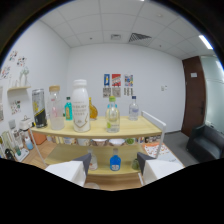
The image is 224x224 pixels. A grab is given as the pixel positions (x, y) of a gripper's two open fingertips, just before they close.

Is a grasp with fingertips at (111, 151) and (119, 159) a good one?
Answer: Yes

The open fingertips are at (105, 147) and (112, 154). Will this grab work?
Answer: No

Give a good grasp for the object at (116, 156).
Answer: [[109, 156], [121, 155]]

